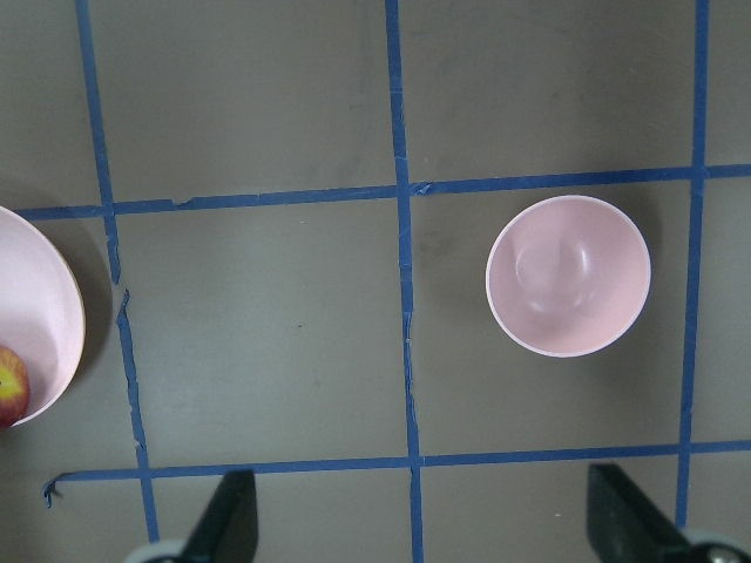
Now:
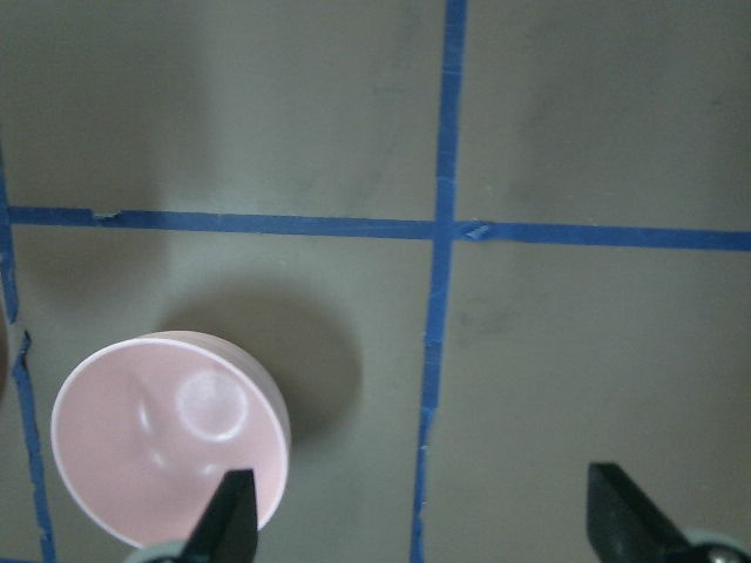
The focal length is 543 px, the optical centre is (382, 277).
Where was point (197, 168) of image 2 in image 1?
[242, 165]
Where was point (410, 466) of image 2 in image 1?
[398, 355]
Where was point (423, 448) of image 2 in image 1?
[407, 341]
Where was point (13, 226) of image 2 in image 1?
[117, 216]
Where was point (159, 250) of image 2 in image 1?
[218, 222]
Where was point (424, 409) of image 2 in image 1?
[404, 313]
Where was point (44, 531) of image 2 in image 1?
[138, 442]
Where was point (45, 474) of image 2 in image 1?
[139, 397]
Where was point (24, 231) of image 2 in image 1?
[124, 218]
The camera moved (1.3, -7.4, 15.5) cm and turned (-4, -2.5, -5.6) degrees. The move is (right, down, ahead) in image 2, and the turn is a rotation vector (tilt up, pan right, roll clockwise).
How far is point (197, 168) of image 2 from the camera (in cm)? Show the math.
Same point in image 1: (242, 165)
Lens distortion: small
With the camera's turn undone = (242, 165) rotated by (4, 2.5, 5.6) degrees = (278, 114)
Disparity in x = 278 - 197 = 81 px
Pixels from centre = 278 - 382 = -104 px
Depth = (focal length * move right - pixels from centre * move ahead) / disparity = (543 * 1.3 - (-104) * 15.5) / 81 = (705.9 - (-1612)) / 81 = 2317.9 / 81 = 28.6 cm
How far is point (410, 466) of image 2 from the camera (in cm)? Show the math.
Same point in image 1: (398, 355)
Lens distortion: small
With the camera's turn undone = (398, 355) rotated by (4, 2.5, 5.6) degrees = (416, 319)
Disparity in y = 319 - 466 = -147 px
Pixels from centre = 319 - 277 = 42 px
Depth = (focal length * move down - pixels from centre * move ahead) / disparity = (543 * (-7.4) - 42 * 15.5) / (-147) = (-4018.2 - 651) / (-147) = -4669.2 / (-147) = 31.8 cm
